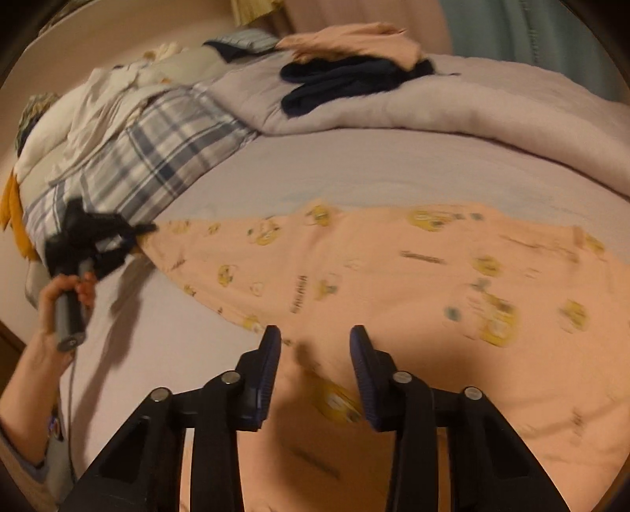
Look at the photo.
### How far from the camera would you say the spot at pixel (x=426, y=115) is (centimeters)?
27.3

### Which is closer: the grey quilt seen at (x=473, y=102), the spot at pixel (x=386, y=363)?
spot at pixel (x=386, y=363)

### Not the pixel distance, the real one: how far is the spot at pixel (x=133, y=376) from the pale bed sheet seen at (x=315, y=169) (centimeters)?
33.0

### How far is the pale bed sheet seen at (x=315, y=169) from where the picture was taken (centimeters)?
30.7

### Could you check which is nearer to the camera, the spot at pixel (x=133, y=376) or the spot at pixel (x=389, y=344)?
spot at pixel (x=389, y=344)

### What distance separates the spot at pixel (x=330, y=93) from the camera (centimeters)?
35.5

